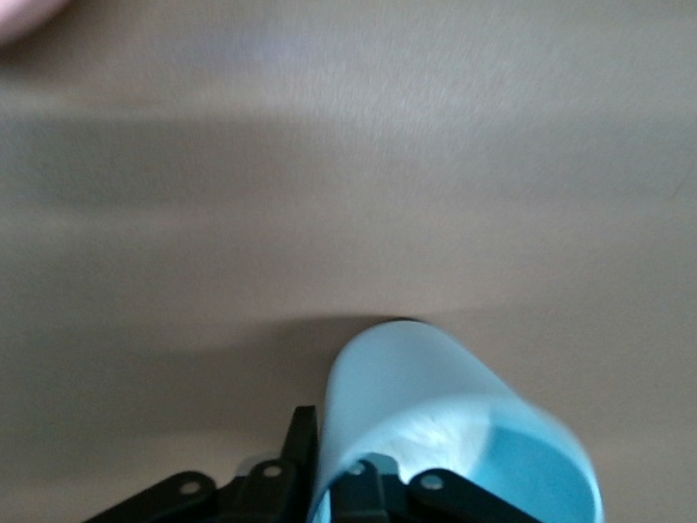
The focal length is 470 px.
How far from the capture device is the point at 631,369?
20.7cm

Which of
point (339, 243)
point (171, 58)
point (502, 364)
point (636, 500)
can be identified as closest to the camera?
point (171, 58)

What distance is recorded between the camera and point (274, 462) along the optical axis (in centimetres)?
12.0

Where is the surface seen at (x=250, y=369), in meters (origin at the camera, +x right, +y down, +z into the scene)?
(-0.039, 0.043, 0.184)

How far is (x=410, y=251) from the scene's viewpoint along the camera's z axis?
0.586ft

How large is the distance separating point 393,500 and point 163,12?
157mm

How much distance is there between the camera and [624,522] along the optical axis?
234 millimetres

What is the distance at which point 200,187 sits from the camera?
163 mm

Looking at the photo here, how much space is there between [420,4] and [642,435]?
0.217 meters

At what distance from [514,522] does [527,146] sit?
5.09 inches

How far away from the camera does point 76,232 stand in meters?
0.162

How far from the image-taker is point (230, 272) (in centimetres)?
17.2

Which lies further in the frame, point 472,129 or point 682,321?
point 682,321

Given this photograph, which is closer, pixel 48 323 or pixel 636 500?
pixel 48 323

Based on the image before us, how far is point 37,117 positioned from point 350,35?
0.105 metres

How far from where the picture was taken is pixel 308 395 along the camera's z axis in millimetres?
191

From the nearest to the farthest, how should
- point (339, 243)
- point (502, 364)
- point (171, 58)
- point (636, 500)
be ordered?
1. point (171, 58)
2. point (339, 243)
3. point (502, 364)
4. point (636, 500)

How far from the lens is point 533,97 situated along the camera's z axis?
168mm

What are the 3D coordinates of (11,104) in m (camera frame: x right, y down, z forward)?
(-0.107, -0.050, 0.148)

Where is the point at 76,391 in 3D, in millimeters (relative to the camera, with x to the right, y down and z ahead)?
(-104, 50, 178)

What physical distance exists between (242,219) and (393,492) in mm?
103

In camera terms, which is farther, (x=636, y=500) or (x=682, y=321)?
(x=636, y=500)

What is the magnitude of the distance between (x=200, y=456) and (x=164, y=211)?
0.338 feet
